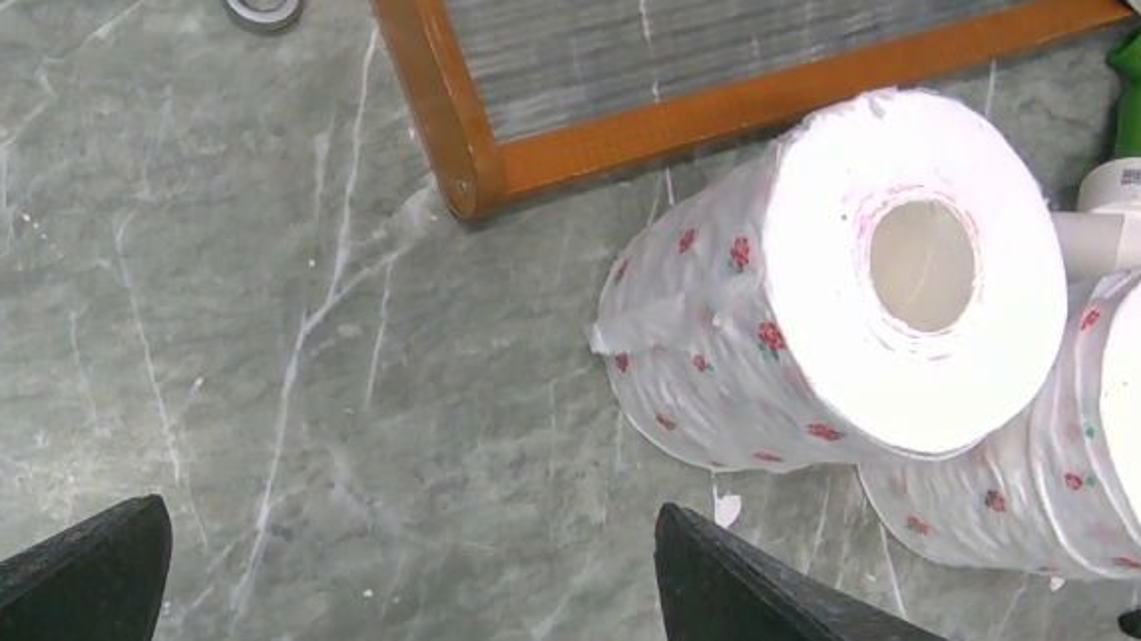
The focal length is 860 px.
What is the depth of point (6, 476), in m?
0.294
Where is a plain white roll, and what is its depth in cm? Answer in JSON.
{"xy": [835, 303], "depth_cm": 24.6}
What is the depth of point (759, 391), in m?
0.265
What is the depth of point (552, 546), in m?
0.340
